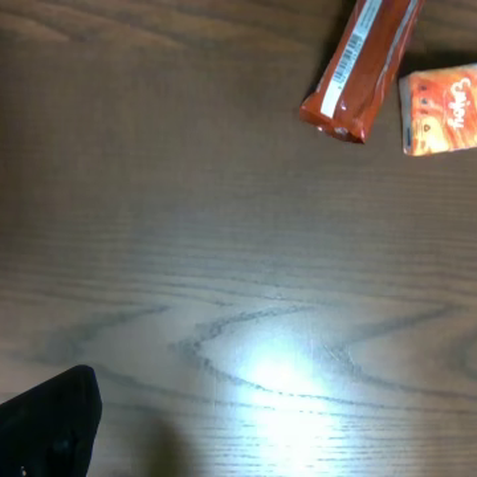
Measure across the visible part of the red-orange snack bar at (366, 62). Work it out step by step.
Real size: about 4.0 cm
Edge pixels: (337, 50), (394, 75)
Apparent size = sqrt((394 - 337)^2 + (75 - 50)^2) = 62 px
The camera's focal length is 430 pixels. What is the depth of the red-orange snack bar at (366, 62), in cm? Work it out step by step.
Depth = focal length * real size / apparent size = 430 * 4.0 / 62 = 27.7 cm
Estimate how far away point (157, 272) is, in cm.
31.2
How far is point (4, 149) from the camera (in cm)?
29.1
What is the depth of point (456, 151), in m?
0.314
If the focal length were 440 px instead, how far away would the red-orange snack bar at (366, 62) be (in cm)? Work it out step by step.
Depth = focal length * real size / apparent size = 440 * 4.0 / 62 = 28.4 cm
